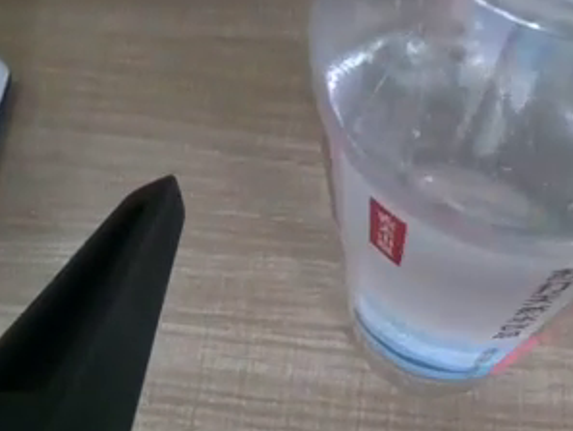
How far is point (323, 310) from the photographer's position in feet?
0.690

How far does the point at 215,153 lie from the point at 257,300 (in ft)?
0.194

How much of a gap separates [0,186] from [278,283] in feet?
0.358

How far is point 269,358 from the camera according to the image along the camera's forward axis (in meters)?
0.207

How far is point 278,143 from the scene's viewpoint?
237 millimetres

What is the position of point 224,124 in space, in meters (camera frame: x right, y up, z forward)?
(-0.022, 0.034, 0.243)

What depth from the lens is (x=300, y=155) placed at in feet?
0.769

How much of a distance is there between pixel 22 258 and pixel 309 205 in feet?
0.331

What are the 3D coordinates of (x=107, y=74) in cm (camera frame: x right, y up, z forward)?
(-6.8, 5.5, 25.8)

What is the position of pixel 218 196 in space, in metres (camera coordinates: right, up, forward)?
(-0.023, 0.007, 0.232)

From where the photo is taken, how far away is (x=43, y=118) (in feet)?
0.830

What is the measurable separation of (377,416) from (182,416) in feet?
0.201

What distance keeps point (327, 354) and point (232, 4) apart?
14.9 cm

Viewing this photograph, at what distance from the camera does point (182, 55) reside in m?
0.258

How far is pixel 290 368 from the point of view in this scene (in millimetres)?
205

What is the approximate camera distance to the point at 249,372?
0.676ft

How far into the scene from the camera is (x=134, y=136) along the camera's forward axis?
0.246 m
